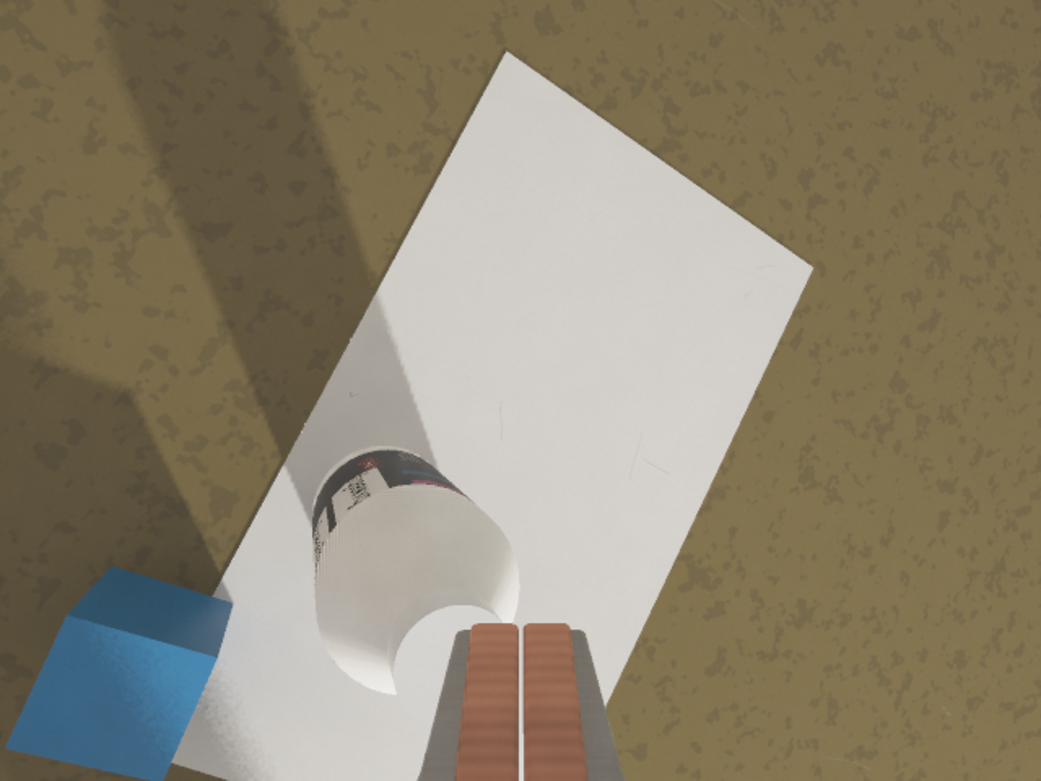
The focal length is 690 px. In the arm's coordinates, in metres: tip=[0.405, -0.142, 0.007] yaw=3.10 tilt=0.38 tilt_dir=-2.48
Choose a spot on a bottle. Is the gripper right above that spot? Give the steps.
Bottle: pixel (404, 571)
Spot straight below the gripper: (422, 519)
Error right in the picture: about -0.008 m
Error up in the picture: about -0.010 m
Picture right, in the arm's axes = (cos(yaw), sin(yaw)) = (cos(3.10), sin(3.10)) = (-0.999, 0.042)
Picture up, in the arm's axes = (-sin(yaw), cos(yaw)) = (-0.042, -0.999)
Move = error right * picture right + error up * picture up = -0.008 * (-0.999, 0.042) + (-0.010) * (-0.042, -0.999) = (0.008, 0.010) m
New position = tip + move = (0.405, -0.142) + (0.008, 0.010) = (0.413, -0.132) m
Distance to move = sqrt(0.008^2 + 0.010^2) = 0.013 m
Lined up (within 0.02 m)? 0.013 < 0.02, so yes
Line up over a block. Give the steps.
Block: pixel (124, 676)
Spot straight below the gripper: (422, 519)
Error right in the picture: about -0.096 m
Error up in the picture: about -0.065 m
Picture right, in the arm's axes = (cos(yaw), sin(yaw)) = (cos(3.10), sin(3.10)) = (-0.999, 0.042)
Picture up, in the arm's axes = (-sin(yaw), cos(yaw)) = (-0.042, -0.999)
Move = error right * picture right + error up * picture up = -0.096 * (-0.999, 0.042) + (-0.065) * (-0.042, -0.999) = (0.099, 0.061) m
New position = tip + move = (0.405, -0.142) + (0.099, 0.061) = (0.504, -0.081) m
Distance to move = sqrt(0.099^2 + 0.061^2) = 0.116 m
Lined up already (within 0.02 m)? 0.116 >= 0.02, so no
